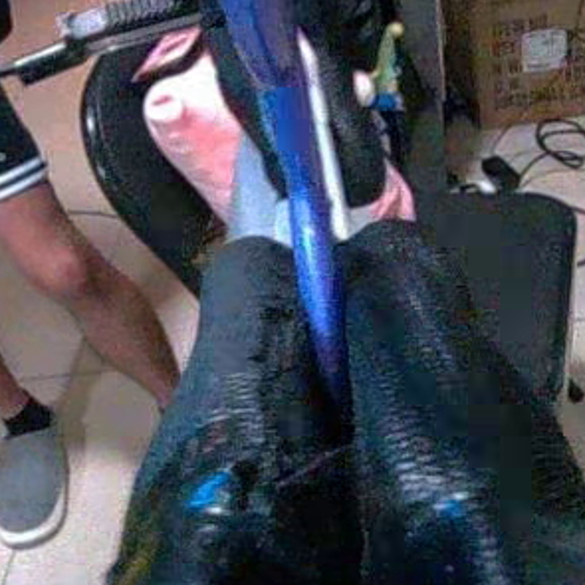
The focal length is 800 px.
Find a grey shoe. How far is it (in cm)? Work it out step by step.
Pixel: (30, 474)
Opposite edges: (30, 433), (30, 546)
Apparent span = 546 − 433 = 113 px
Physical span ≈ 16.9 cm
Distance = focal length × physical span / apparent span = 800 × 16.9 / 113 = 119.6 cm
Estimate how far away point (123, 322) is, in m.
1.07
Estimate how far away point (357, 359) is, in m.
0.07
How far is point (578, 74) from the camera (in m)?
1.71
